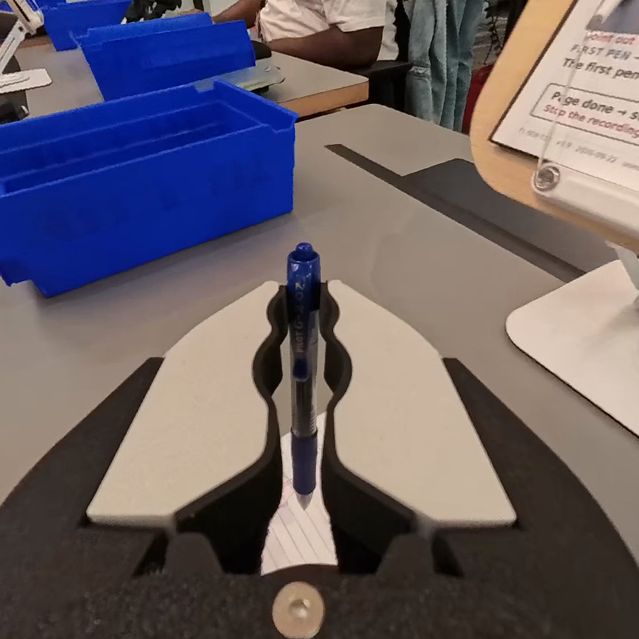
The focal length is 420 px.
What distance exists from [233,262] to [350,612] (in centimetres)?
37.9

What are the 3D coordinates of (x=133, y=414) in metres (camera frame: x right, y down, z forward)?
(-0.036, 0.018, 0.079)

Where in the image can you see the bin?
[139,188]

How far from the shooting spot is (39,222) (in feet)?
1.083

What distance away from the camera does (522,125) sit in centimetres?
23.0

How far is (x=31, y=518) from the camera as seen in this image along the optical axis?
61 mm

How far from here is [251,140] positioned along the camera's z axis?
1.274 ft

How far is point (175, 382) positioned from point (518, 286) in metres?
0.337

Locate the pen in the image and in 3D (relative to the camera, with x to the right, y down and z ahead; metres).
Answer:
(302, 366), at (-0.006, 0.017, 0.148)

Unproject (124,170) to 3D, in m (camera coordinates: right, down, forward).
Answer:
(-0.161, -0.122, 0.341)

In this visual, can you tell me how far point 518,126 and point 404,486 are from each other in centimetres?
22.9

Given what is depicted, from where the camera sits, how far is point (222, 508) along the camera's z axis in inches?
2.59

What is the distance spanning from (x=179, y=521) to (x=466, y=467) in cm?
4.7

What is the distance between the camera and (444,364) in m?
0.095

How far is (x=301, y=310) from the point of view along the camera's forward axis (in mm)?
131

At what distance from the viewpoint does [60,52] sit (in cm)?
122.9
